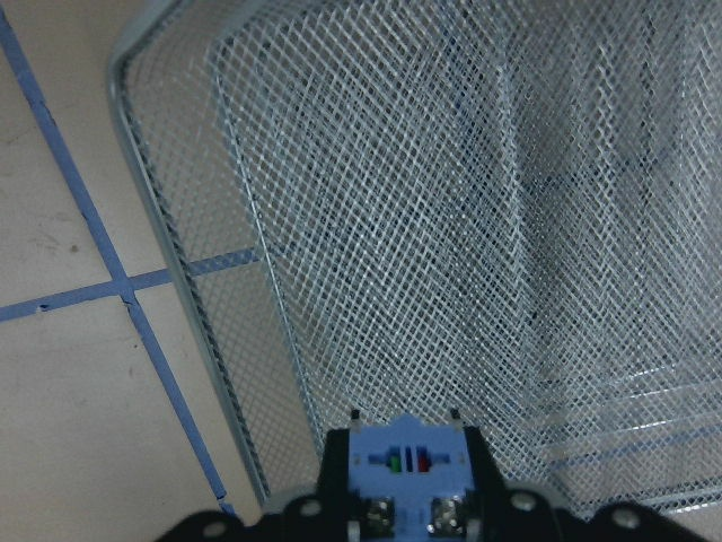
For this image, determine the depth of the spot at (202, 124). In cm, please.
31cm.
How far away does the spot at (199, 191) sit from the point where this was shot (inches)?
13in.
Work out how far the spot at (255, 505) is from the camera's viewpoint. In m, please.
0.43m.
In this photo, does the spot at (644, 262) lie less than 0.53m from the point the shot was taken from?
Yep.
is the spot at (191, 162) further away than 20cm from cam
Yep.
